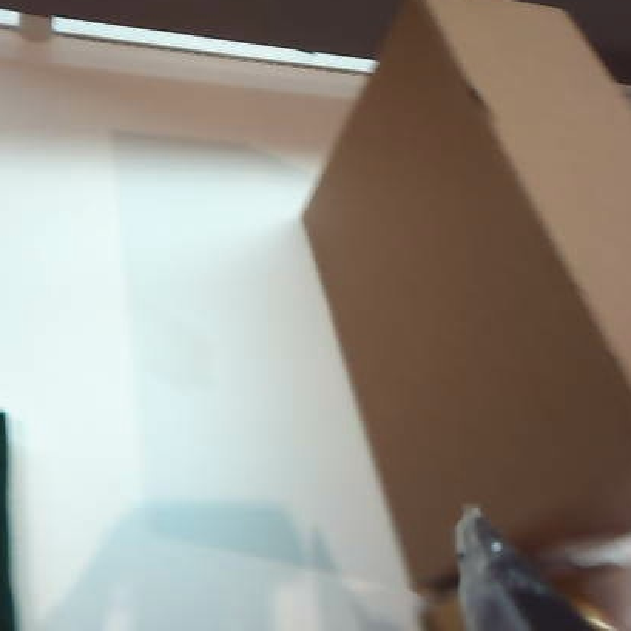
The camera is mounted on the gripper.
(1) how far is the hand from the box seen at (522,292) at the finger tips
A: 20.8 centimetres
B: 39.4 centimetres
C: 74.8 centimetres
Solution: A
